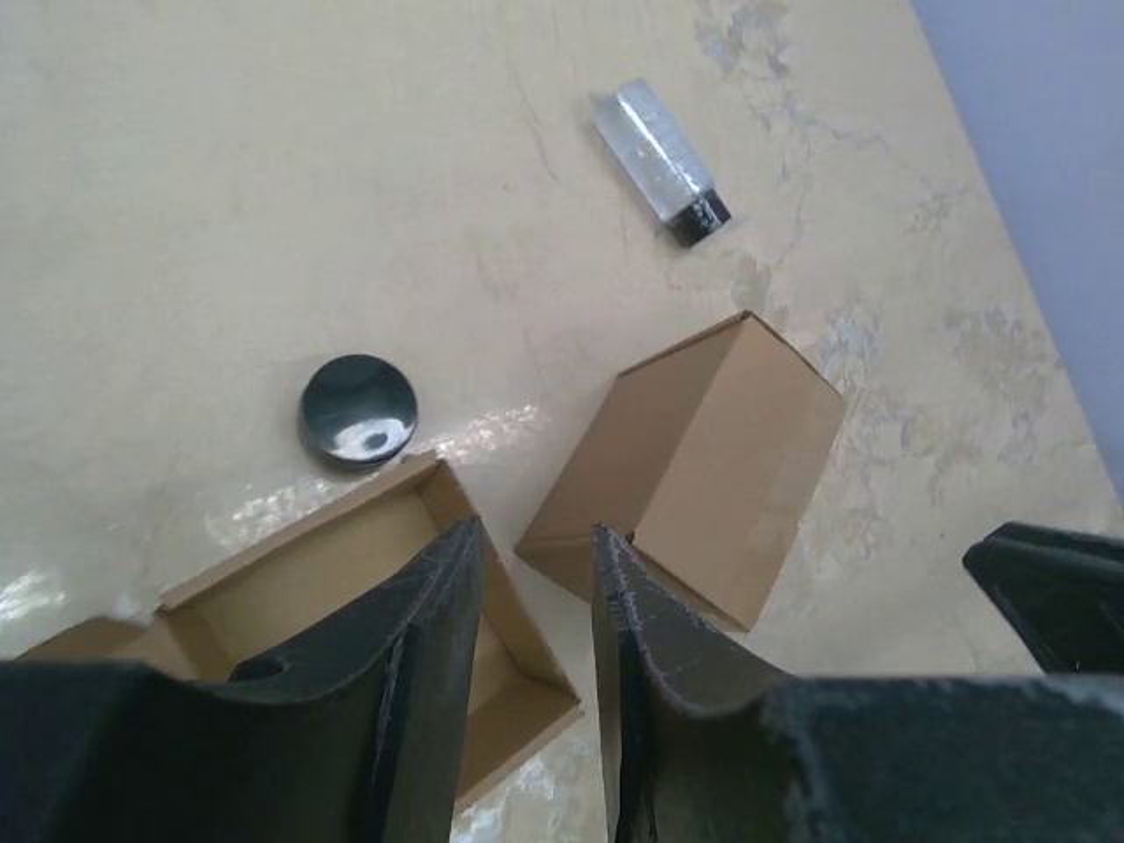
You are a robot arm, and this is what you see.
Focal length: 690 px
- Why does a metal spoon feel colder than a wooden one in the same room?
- Metal conducts heat away from your hand faster than wood does.
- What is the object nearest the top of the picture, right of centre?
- A clear bottle with a black cap
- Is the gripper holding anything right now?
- No, there is nothing held between its two fingers.
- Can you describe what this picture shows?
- Two dark gripper fingers reach over a worn, pale surface with an open cardboard box, another cardboard box, a shiny dark round object and a clear bottle with a black cap.
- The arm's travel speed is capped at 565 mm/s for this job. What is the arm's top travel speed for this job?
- The arm's travel speed is capped at 565 mm/s.
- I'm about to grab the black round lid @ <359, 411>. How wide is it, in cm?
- Probably around 4.4 cm.
